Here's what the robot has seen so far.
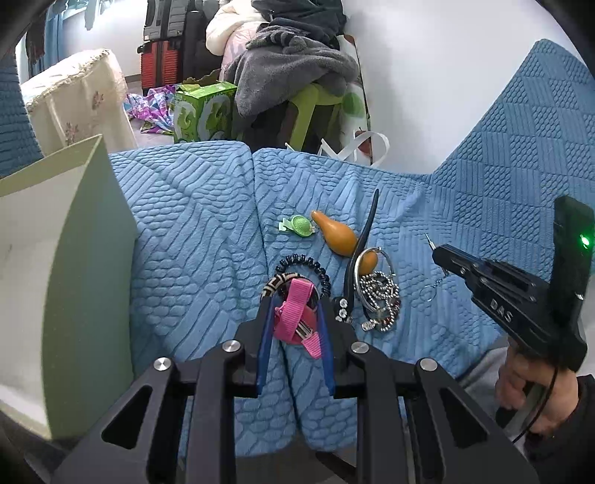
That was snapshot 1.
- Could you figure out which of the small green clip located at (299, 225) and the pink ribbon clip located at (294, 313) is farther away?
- The small green clip
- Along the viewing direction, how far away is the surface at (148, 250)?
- 0.183 m
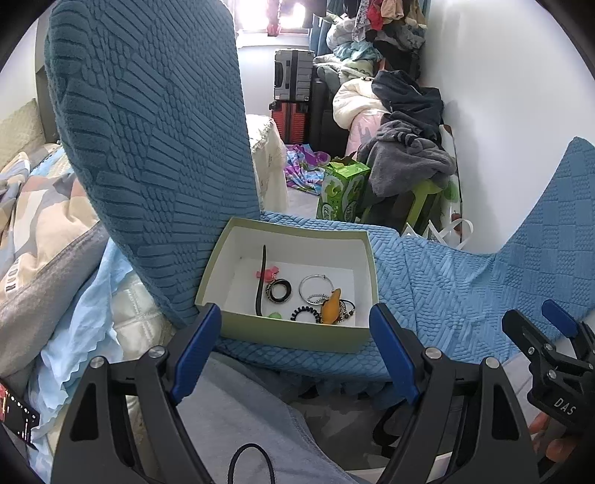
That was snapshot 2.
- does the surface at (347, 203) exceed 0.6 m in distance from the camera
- Yes
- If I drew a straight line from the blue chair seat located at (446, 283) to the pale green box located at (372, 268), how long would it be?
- 0.263 m
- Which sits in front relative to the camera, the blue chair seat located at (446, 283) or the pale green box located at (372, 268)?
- The pale green box
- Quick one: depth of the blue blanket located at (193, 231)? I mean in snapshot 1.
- 0.206 m
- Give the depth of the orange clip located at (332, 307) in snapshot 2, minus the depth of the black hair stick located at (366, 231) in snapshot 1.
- 0.131 m
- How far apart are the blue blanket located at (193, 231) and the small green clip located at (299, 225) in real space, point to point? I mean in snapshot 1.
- 0.106 m
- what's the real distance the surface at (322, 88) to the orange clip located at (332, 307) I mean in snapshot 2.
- 1.426 m
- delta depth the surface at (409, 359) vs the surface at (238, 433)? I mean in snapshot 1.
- 0.070 m
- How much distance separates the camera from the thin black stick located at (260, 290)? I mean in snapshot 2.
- 0.379 m
